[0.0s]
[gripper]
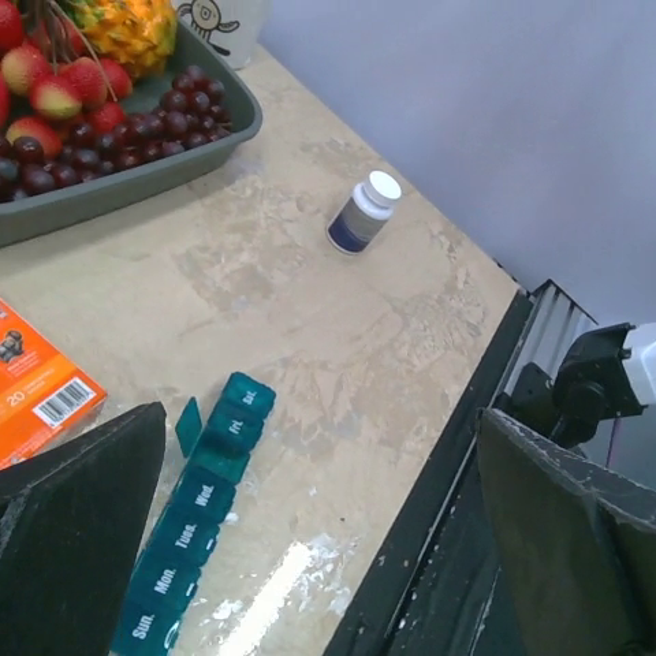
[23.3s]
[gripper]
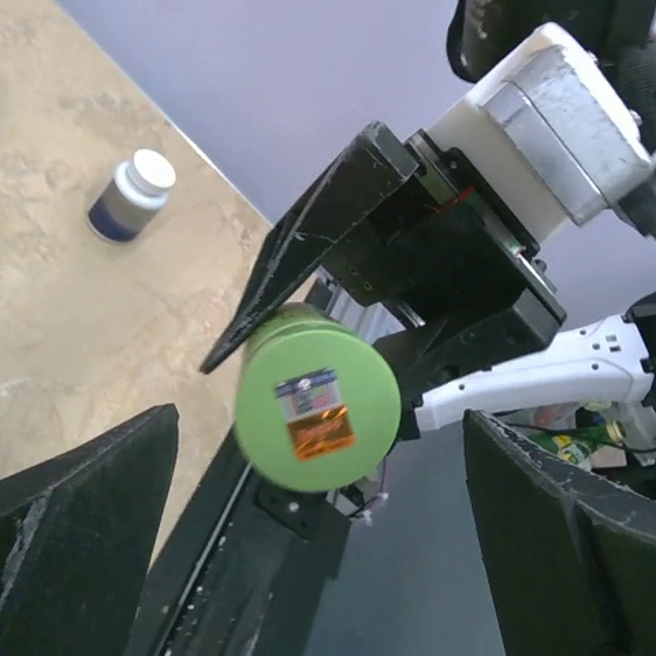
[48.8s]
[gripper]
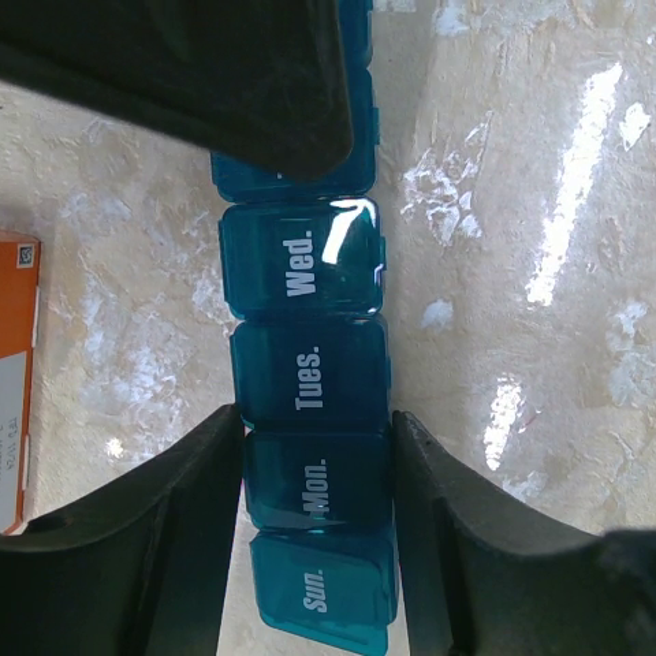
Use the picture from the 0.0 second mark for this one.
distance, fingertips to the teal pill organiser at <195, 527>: 9.3 inches.
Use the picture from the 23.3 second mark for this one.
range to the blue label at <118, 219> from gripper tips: 16.0 inches.
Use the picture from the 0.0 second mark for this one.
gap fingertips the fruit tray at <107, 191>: 14.0 inches.
